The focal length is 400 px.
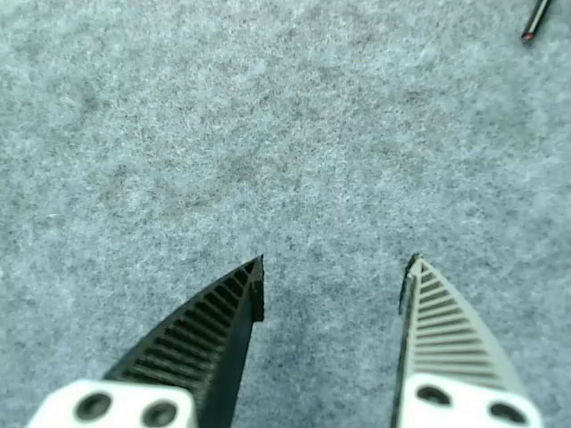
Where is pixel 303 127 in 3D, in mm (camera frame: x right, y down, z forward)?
(6, -29, 136)

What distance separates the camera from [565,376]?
120 mm

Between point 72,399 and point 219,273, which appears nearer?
point 72,399

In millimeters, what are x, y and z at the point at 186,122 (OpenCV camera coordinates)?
(-35, -32, 142)

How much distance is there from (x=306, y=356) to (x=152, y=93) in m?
0.11

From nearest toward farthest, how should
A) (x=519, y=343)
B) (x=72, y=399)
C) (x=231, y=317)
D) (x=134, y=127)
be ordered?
(x=72, y=399)
(x=231, y=317)
(x=519, y=343)
(x=134, y=127)

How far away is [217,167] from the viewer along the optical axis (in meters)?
0.14

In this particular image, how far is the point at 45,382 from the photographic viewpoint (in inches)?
5.77

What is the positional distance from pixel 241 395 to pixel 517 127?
124mm

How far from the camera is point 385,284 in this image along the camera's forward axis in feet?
0.42

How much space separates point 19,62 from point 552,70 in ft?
0.62

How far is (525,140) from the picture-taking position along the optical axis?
124 mm

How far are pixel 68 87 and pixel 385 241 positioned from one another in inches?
5.03

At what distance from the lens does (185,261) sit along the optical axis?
0.14 meters

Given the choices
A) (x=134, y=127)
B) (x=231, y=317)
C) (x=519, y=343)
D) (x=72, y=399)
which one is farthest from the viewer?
(x=134, y=127)

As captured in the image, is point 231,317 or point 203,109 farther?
point 203,109

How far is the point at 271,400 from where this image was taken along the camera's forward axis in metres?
0.13

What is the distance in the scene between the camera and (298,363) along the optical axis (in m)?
0.13

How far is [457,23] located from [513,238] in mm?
70

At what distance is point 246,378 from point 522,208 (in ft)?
0.34

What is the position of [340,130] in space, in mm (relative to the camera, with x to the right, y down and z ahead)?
(18, -28, 134)

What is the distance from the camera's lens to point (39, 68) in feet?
0.50

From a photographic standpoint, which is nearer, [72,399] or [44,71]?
[72,399]
